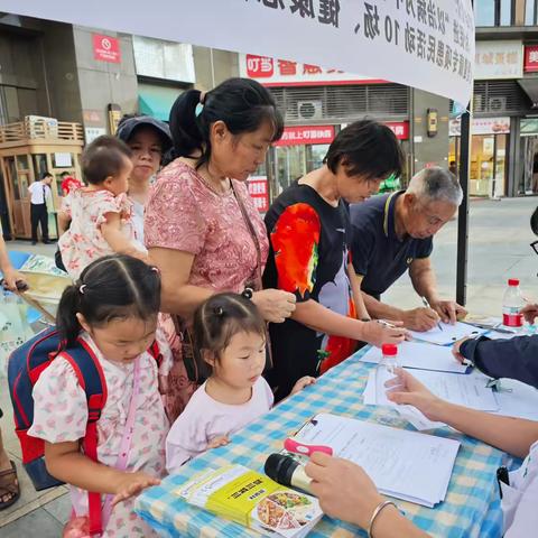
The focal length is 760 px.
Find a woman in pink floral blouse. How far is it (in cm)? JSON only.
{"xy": [212, 210], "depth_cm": 185.1}
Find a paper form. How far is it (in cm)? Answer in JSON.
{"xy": [389, 455], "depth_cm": 155.5}
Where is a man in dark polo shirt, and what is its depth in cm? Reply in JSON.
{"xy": [405, 246], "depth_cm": 249.2}
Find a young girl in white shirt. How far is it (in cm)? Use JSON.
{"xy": [226, 379], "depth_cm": 176.3}
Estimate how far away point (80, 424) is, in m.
1.645
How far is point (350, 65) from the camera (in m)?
1.949
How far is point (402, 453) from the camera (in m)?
1.559
